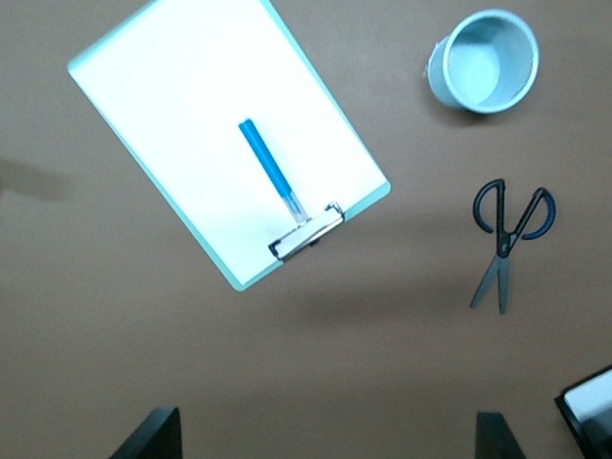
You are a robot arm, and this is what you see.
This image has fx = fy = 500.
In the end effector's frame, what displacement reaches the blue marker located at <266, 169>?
left: 3.8 inches; up: 3.7 inches; forward: 16.0 inches
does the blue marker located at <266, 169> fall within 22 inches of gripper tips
yes
